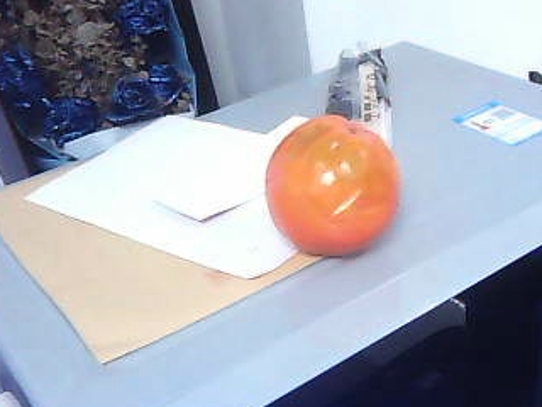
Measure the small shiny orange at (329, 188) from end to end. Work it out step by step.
Real size ≈ 7.6 cm
Opposite edges: (284, 234), (380, 138)
Apparent size = √((380 − 284)² + (234 − 138)²) = 136 px
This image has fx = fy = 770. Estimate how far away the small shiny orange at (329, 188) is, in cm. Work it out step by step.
Depth = focal length × real size / apparent size = 770 × 7.6 / 136 = 43.0 cm
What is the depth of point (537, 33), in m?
1.027
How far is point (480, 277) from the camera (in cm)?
42.4
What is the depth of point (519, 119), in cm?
57.3
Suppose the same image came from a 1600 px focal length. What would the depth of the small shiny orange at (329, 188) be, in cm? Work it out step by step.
Depth = focal length × real size / apparent size = 1600 × 7.6 / 136 = 89.4 cm
